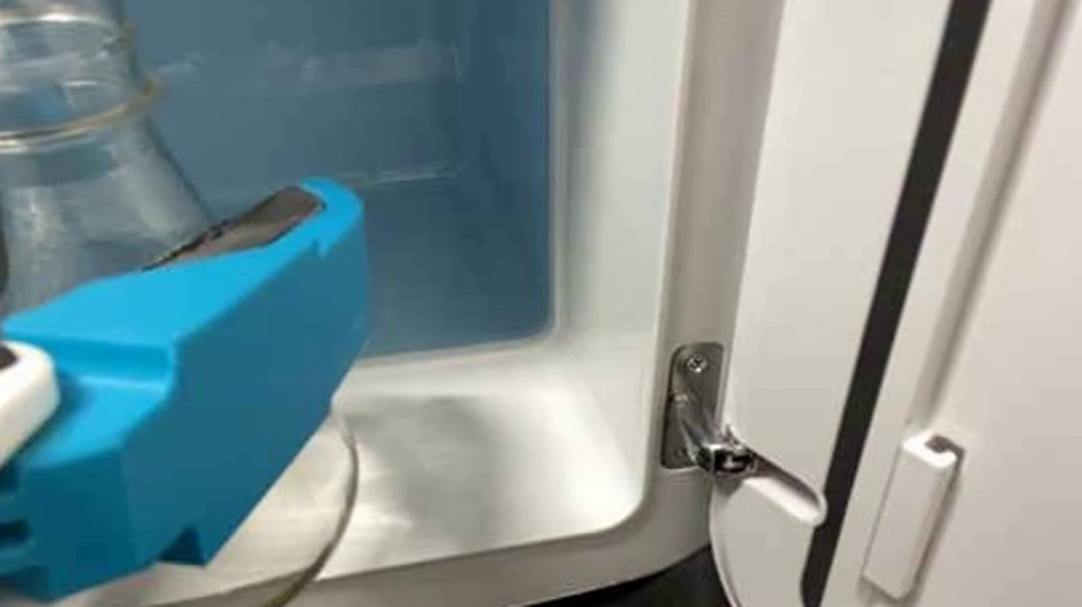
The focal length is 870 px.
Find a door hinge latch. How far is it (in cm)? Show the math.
Location: (700, 441)
Endpoints: (710, 343), (710, 473)
Size in pixels = 473 − 343 = 130 px
Actual size ≈ 2.8 cm
Distance = focal length × actual size ÷ size in pixels = 870 × 2.8 ÷ 130 = 18.7 cm
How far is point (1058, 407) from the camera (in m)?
0.131
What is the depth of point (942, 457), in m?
0.147
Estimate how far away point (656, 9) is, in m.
0.161
